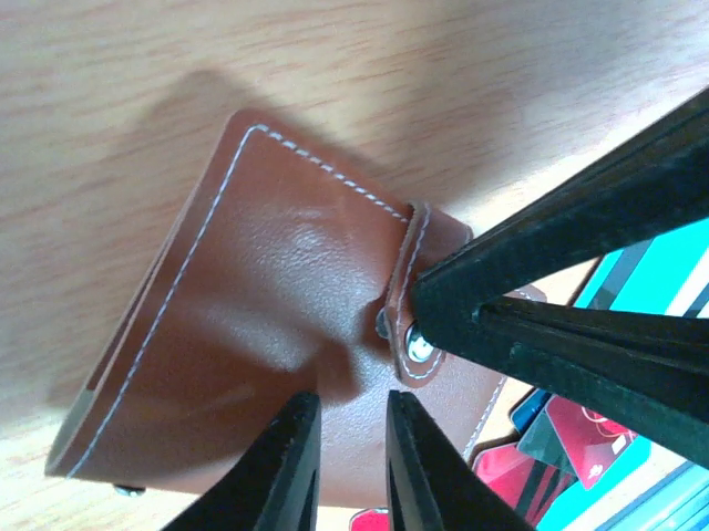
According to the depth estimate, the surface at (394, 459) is 0.08 metres from the camera.
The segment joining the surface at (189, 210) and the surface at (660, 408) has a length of 0.08 metres.
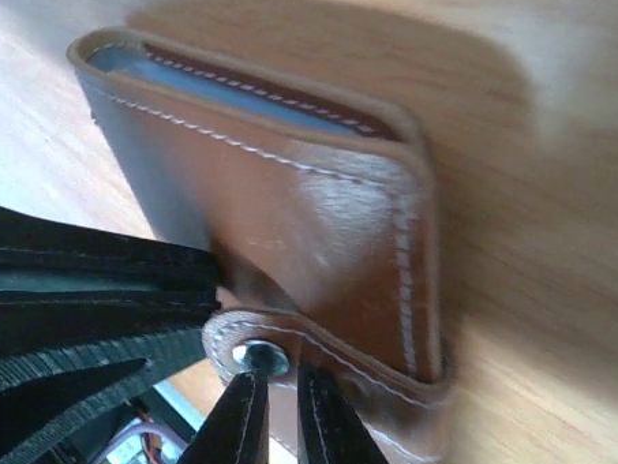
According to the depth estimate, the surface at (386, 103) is 0.07 metres from the camera.
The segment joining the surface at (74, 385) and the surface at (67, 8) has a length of 0.08 metres.
